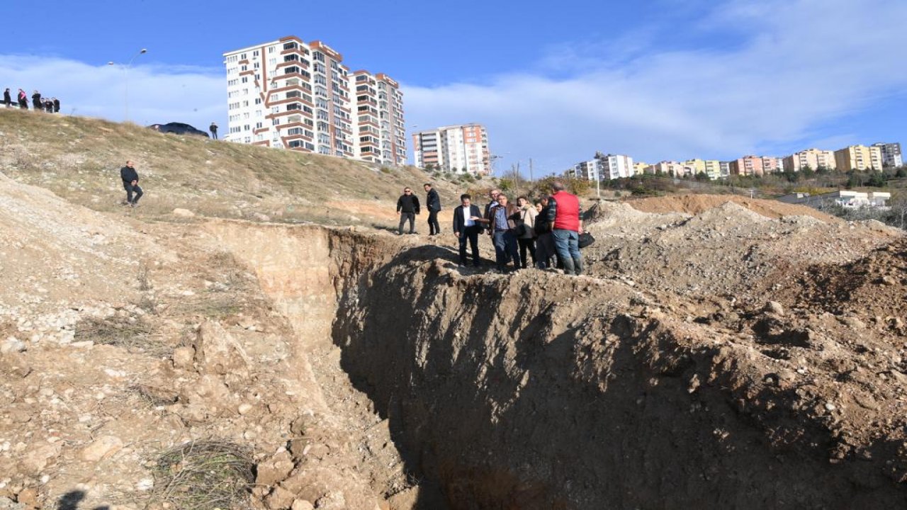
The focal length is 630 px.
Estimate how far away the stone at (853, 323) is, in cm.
653.1
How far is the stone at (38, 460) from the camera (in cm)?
578.5
